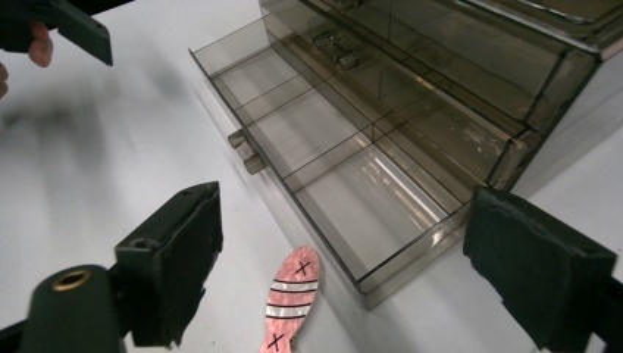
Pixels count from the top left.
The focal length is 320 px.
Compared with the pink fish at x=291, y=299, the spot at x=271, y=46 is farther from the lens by 129 millimetres.
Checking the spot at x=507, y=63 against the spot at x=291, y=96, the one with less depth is the spot at x=507, y=63.
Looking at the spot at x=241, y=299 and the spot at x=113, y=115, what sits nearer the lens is the spot at x=241, y=299.
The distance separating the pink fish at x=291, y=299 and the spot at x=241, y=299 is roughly 28 millimetres.
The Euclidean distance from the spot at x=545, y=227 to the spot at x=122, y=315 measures 90 millimetres.
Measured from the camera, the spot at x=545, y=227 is 68 millimetres away.
